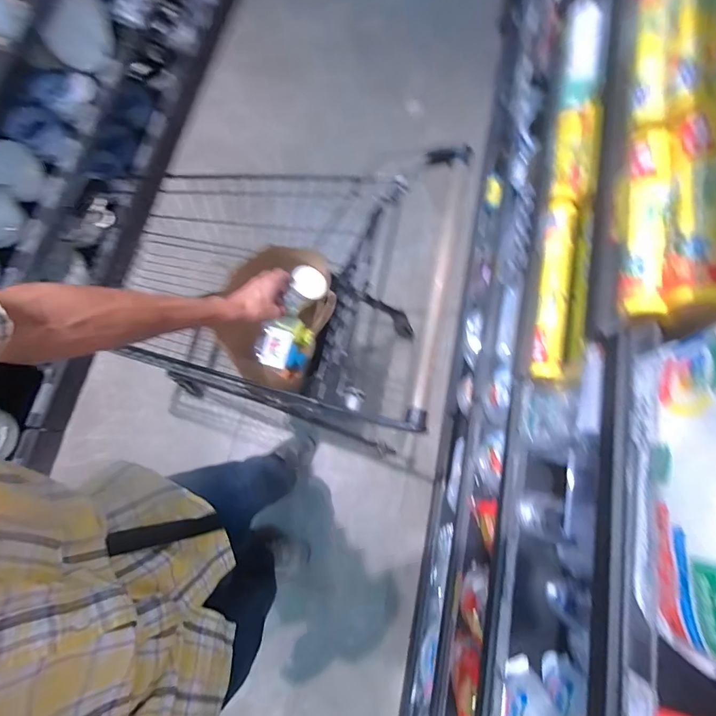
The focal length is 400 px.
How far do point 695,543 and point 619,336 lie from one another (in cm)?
23.7

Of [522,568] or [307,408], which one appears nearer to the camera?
[522,568]

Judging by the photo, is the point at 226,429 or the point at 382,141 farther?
the point at 382,141

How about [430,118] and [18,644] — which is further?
[430,118]

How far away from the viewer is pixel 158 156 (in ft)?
4.930

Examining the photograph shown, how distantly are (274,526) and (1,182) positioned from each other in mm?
1187

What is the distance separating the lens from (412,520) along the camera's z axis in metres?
1.294

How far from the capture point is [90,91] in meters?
1.170

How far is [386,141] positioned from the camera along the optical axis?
1.945 m

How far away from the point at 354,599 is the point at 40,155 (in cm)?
153.6

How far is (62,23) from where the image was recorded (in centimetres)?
114.9

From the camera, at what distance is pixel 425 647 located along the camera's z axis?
41.66 inches

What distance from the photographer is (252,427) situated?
1.397m

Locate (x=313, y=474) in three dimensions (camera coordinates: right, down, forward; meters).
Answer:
(-0.152, 0.399, 1.372)

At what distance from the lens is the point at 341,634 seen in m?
1.199

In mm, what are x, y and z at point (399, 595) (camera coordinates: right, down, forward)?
(124, 712, 1197)

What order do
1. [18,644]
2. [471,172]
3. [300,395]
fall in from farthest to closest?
[471,172] → [300,395] → [18,644]

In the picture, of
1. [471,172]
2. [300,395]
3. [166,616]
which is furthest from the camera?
[471,172]

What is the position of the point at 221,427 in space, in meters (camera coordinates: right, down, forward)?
(-0.472, 0.241, 1.396)

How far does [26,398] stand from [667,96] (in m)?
1.593

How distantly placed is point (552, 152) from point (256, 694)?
5.311ft

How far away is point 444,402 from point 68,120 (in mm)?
1397

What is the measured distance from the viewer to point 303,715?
1169 mm
